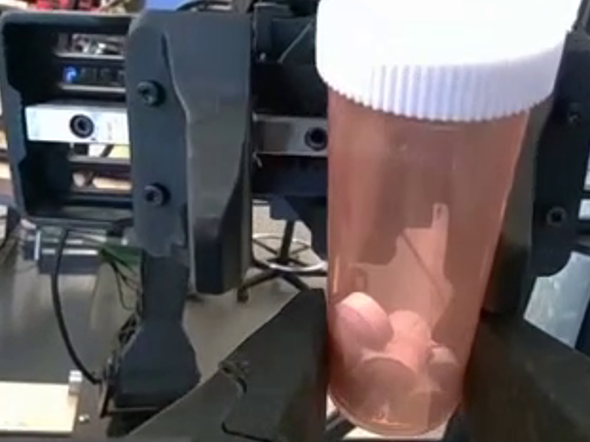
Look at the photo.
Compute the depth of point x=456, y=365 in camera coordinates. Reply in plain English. 0.09 m, roughly.
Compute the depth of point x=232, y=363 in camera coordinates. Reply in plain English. 0.08 m, roughly.
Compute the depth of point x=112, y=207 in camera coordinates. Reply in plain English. 0.15 m, roughly.
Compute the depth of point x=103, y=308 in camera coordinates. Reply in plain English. 2.47 m, roughly.
